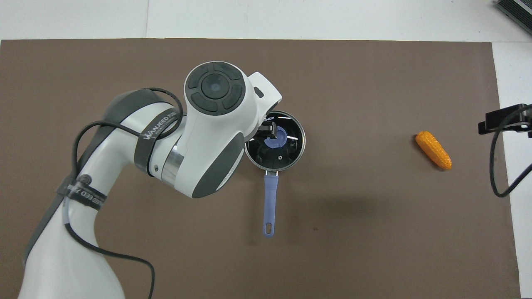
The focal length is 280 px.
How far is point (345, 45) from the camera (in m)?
0.932
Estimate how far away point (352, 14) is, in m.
0.954
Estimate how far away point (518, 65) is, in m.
0.926
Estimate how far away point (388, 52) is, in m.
0.929
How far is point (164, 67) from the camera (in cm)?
91.5
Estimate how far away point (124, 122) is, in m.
0.357
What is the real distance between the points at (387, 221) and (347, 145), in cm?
25.8
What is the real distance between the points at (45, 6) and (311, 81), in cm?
92.2
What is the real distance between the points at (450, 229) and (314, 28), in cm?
75.6
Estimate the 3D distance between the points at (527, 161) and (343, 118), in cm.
58.5
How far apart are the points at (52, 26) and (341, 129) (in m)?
1.005
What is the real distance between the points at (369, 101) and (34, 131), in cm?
105.3
